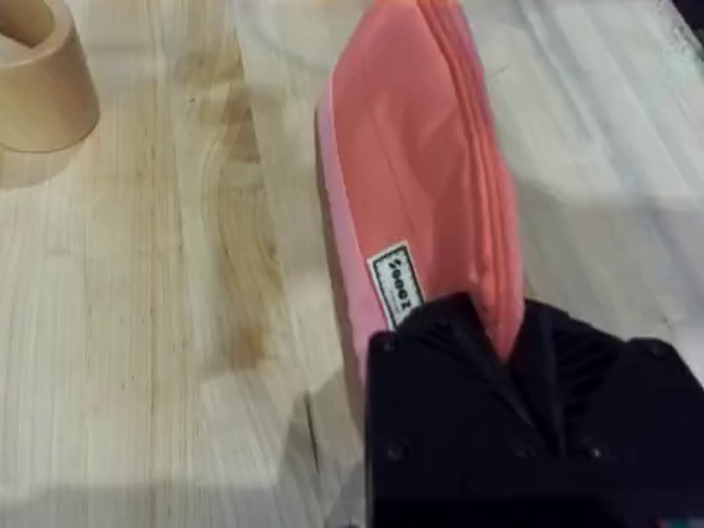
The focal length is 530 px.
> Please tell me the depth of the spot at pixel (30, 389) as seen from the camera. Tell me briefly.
The depth of the spot at pixel (30, 389) is 22.5 cm.
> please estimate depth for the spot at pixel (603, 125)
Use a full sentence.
The camera sees the spot at pixel (603, 125) at a depth of 37.4 cm.
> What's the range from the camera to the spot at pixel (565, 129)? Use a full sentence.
Seen from the camera, the spot at pixel (565, 129) lies at a depth of 36.4 cm.
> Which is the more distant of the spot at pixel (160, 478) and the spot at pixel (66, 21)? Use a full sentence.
Of the spot at pixel (160, 478) and the spot at pixel (66, 21), the one sitting further away is the spot at pixel (66, 21).
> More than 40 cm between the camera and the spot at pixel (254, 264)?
no
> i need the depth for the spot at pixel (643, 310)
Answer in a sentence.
The distance between the camera and the spot at pixel (643, 310) comes out to 30.3 cm.
